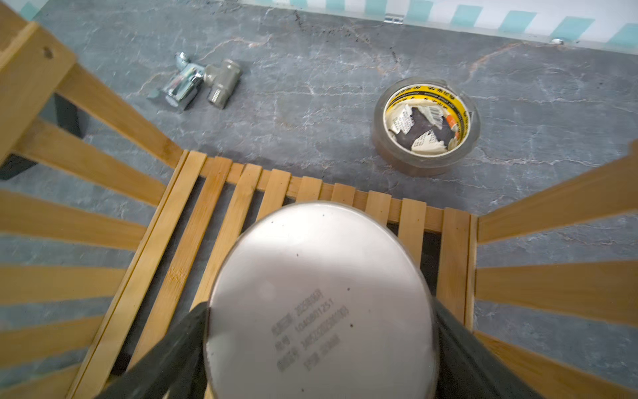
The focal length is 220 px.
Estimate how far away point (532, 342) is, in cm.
17.4
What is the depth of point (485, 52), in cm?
27.1
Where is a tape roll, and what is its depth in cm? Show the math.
Location: (433, 90)
Edges: (380, 98), (465, 155)
Span in pixels = √((465 - 380)² + (155 - 98)²) = 102 px
Actual span ≈ 10.0 cm
Distance from the camera = focal length · actual span / span in pixels = 220 · 10.0 / 102 = 21.6 cm
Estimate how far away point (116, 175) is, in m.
0.171
